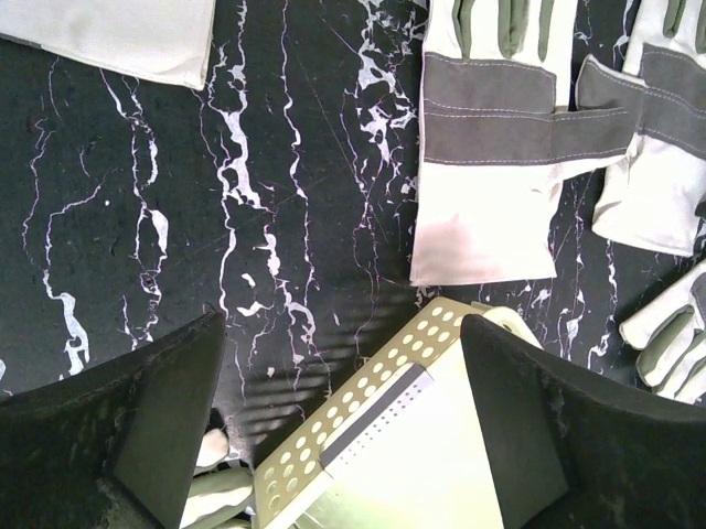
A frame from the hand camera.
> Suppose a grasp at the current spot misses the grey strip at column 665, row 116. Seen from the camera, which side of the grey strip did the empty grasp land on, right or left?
Left
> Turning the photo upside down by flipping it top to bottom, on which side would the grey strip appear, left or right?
Right
